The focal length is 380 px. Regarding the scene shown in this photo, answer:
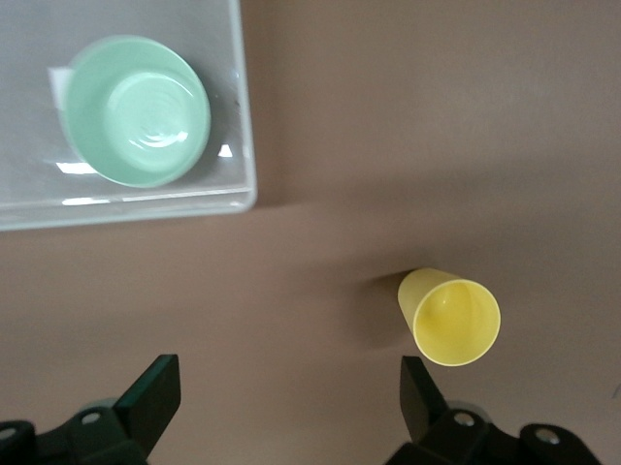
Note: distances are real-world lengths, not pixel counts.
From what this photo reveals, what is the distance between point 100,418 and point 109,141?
0.314m

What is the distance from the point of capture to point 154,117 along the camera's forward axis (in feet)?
1.155

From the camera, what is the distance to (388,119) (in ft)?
1.195

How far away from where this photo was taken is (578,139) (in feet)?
1.241

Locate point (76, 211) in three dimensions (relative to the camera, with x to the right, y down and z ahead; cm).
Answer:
(-22.7, -2.4, 35.7)

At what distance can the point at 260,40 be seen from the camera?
1.135 ft

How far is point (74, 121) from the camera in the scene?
0.328m

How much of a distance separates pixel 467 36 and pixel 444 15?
0.094 feet

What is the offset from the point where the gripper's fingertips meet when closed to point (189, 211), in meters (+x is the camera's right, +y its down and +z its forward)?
(-0.093, -0.083, 0.149)

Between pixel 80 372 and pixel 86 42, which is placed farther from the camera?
pixel 80 372

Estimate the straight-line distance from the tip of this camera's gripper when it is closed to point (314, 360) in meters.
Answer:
0.248

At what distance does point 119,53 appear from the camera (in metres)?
0.320

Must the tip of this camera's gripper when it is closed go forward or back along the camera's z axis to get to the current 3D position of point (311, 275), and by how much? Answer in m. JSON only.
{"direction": "forward", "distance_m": 0.221}

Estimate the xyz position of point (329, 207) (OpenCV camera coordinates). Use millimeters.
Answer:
(16, -29, 375)

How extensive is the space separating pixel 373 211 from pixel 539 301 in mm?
211

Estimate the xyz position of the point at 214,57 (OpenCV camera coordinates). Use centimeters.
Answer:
(-9.1, -16.6, 34.6)

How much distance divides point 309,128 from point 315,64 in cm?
5.9

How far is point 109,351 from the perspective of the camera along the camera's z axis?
38.7 cm

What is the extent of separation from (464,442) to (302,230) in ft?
0.961

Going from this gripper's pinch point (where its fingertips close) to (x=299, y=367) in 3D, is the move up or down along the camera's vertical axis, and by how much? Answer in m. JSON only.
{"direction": "down", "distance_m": 0.078}

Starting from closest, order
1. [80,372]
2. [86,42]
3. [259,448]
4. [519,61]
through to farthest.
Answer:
[86,42]
[519,61]
[80,372]
[259,448]

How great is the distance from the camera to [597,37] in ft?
1.189

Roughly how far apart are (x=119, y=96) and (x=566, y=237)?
0.469 metres

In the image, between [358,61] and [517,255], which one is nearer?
[358,61]

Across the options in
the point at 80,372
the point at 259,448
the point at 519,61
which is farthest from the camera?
the point at 259,448

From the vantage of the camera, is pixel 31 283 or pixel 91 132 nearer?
pixel 91 132

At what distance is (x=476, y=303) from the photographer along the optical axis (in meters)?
0.340
